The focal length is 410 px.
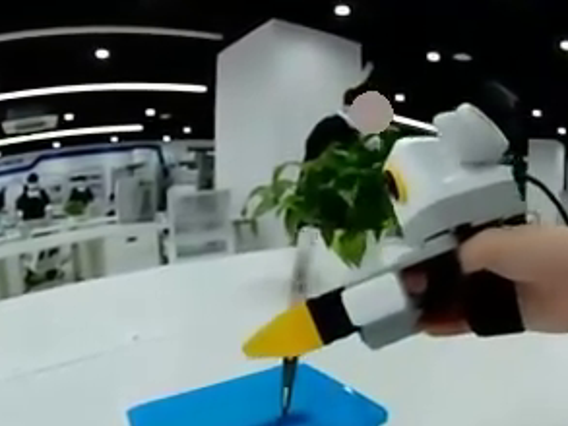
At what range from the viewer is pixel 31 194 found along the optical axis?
4631mm

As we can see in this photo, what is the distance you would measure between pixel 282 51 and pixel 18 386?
3453 mm

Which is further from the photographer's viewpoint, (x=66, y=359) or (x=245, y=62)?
(x=245, y=62)

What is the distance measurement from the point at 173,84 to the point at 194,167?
3.869 ft

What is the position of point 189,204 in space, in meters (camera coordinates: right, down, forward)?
(-0.701, -0.087, 3.014)

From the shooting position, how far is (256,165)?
3551 mm

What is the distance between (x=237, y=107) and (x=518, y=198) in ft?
12.500

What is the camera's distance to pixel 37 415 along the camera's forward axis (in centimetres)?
34.8

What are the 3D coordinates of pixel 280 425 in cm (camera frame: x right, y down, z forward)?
(-0.6, 18.7, 32.8)

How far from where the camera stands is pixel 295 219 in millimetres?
837

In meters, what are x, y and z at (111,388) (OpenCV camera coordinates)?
(-0.205, 0.188, 0.413)

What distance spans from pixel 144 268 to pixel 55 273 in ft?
6.119

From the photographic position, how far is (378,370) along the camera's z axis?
446mm

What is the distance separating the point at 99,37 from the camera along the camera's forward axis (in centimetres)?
370.6

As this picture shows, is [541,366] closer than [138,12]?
Yes

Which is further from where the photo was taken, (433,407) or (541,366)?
(541,366)

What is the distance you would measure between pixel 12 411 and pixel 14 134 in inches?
216.96

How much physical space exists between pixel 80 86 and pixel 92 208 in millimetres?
1600

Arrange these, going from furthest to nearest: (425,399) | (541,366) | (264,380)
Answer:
1. (541,366)
2. (425,399)
3. (264,380)

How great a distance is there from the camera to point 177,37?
13.247 ft

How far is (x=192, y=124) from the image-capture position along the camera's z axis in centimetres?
555.3

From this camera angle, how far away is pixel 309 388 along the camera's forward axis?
0.339 metres

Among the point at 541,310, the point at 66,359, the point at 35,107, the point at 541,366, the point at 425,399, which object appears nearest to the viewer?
the point at 541,310
